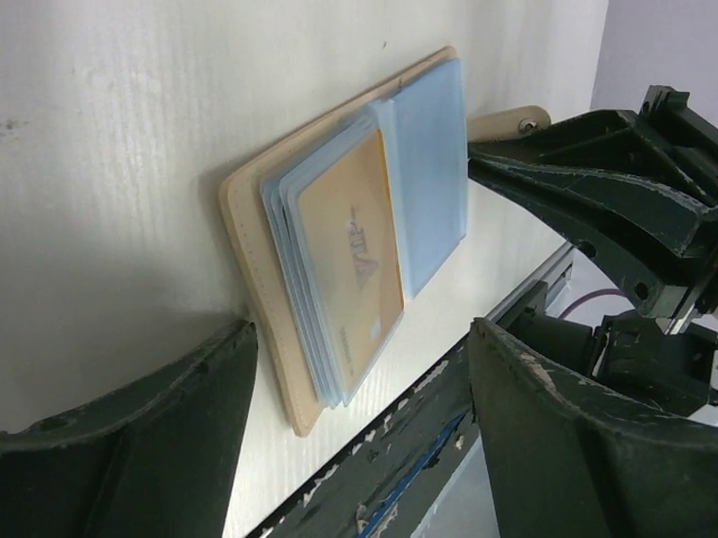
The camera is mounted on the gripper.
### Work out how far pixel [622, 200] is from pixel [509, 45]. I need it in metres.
approx. 0.143 m

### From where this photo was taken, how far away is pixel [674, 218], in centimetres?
approx. 18.6 cm

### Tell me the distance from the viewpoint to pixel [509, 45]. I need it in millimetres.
approx. 297 mm

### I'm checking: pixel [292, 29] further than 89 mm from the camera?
yep

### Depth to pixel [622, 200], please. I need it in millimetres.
approx. 206 mm

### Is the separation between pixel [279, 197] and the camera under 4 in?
nope

